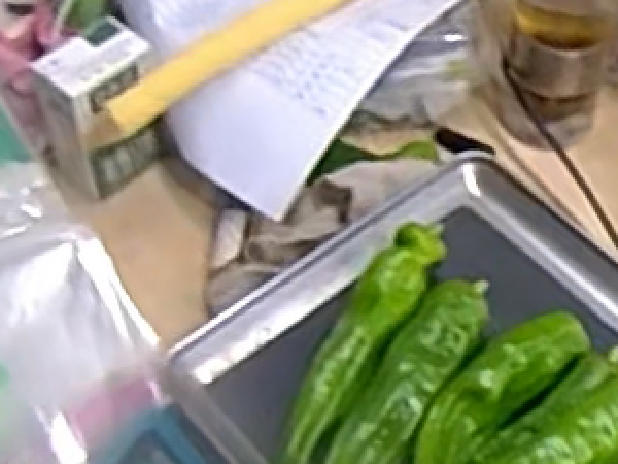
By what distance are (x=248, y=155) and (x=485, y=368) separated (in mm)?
288

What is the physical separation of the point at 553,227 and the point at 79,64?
0.34 metres

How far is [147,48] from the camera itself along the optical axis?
33.06 inches

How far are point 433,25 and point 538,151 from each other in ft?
0.47

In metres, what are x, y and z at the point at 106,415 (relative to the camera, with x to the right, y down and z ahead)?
(-0.126, 0.115, 0.800)

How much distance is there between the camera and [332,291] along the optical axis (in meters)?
0.69

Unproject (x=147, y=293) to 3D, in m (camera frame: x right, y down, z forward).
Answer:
(-0.110, 0.042, 0.869)

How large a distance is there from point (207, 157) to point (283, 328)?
198mm

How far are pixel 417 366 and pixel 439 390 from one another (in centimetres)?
1.8

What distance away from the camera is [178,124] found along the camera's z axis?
84.0cm

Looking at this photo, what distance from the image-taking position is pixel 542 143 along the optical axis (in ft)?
3.09

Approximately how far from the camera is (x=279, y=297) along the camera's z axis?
67.9 cm

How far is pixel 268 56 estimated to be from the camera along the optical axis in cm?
83.5

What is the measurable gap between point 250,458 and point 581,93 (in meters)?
0.38

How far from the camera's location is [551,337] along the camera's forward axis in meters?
0.62

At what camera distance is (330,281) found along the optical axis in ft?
2.28

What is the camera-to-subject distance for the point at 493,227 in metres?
0.72

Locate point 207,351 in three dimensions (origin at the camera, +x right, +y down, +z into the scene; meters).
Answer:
(-0.053, 0.063, 0.664)
